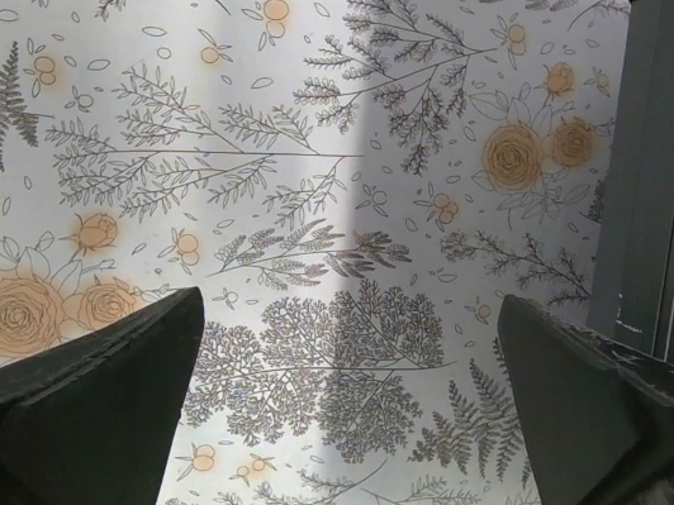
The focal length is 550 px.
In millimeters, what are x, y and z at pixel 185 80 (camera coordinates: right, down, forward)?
(-77, -88, 278)

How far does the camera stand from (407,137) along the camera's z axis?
304 millimetres

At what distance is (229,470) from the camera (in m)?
0.30

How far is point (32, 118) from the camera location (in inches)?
10.50

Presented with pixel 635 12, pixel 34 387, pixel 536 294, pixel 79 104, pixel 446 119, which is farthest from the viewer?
pixel 536 294

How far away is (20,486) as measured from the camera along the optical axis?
3.00 inches

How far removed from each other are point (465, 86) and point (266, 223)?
0.451 ft

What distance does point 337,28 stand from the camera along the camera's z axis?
29.0 centimetres

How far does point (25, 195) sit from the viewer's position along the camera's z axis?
0.885 feet

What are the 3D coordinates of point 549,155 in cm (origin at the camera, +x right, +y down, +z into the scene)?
(12.8, -5.9, 32.2)

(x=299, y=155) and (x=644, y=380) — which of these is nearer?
(x=644, y=380)

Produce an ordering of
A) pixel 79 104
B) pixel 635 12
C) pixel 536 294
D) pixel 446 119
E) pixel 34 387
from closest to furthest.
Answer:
1. pixel 34 387
2. pixel 635 12
3. pixel 79 104
4. pixel 446 119
5. pixel 536 294

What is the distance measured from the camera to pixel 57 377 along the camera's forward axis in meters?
0.09

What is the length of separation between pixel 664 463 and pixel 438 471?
283 millimetres

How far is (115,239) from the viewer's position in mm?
281

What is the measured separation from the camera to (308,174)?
0.970 feet

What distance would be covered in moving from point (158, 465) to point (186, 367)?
2.5 cm

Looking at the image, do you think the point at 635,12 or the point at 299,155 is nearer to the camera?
the point at 635,12

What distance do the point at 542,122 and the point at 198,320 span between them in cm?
24.7

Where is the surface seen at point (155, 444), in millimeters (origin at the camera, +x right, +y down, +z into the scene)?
(-41, 44, 125)

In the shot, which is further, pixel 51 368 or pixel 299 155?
pixel 299 155

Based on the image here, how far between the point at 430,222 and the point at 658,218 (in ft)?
0.56

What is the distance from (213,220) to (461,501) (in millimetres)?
228
